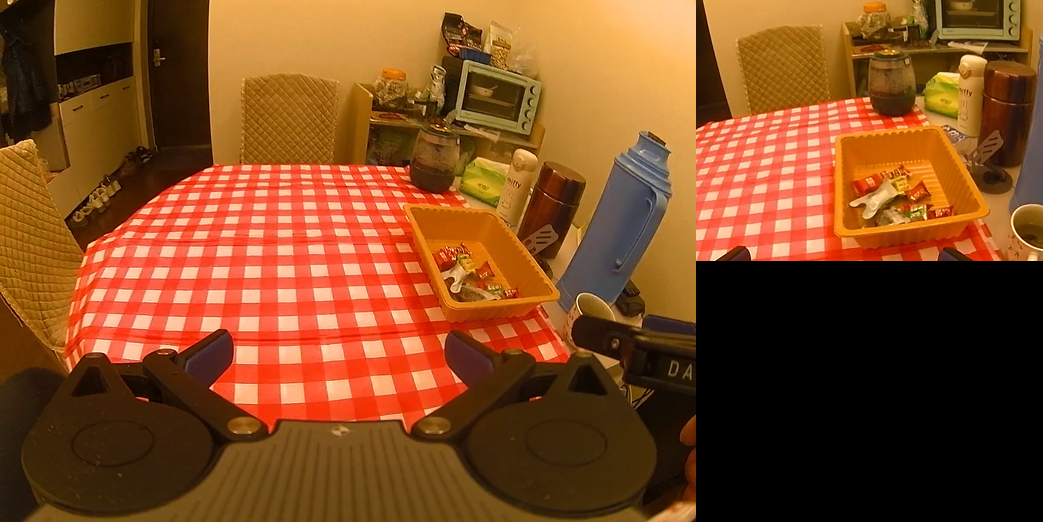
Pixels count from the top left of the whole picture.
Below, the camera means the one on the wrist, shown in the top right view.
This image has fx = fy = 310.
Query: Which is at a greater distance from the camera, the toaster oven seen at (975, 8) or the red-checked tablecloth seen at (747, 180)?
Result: The toaster oven
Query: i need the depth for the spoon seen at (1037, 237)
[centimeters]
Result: 37.1 cm
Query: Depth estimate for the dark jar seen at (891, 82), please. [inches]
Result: 29.1 in
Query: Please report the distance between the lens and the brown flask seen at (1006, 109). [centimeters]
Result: 50.4 cm
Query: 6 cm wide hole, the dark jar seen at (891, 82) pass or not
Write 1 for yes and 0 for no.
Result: 0
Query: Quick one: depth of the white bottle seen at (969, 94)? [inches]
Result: 24.3 in
